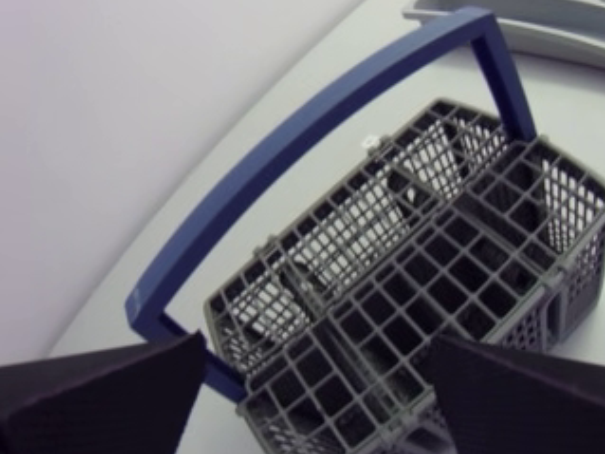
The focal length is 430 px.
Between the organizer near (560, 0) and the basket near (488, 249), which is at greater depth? the organizer
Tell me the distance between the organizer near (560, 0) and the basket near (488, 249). 39.5 centimetres
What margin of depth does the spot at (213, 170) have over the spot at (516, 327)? 42.9 centimetres
